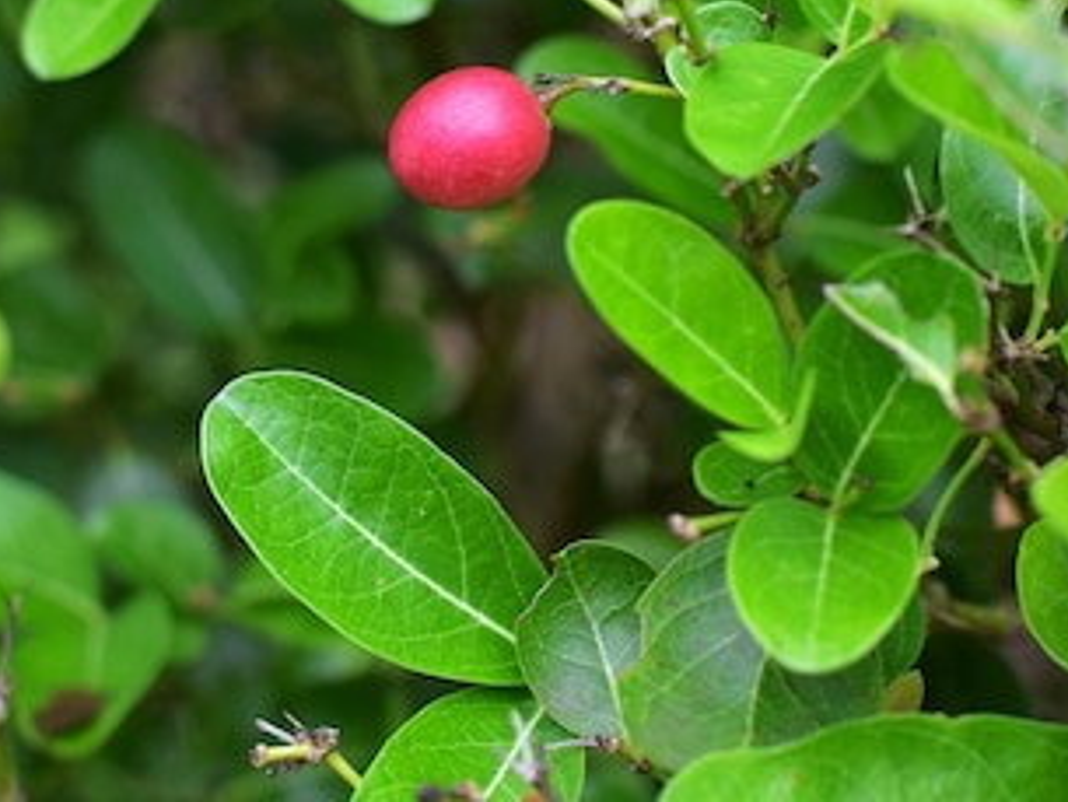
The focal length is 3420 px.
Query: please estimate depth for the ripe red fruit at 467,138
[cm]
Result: Approx. 36.6 cm
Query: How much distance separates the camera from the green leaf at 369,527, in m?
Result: Approx. 0.373 m
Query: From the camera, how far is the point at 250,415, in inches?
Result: Approx. 14.6 in
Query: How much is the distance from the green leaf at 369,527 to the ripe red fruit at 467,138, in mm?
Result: Approx. 44 mm
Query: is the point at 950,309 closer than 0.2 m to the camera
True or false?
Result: False
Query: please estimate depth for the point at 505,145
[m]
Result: Approx. 0.366 m
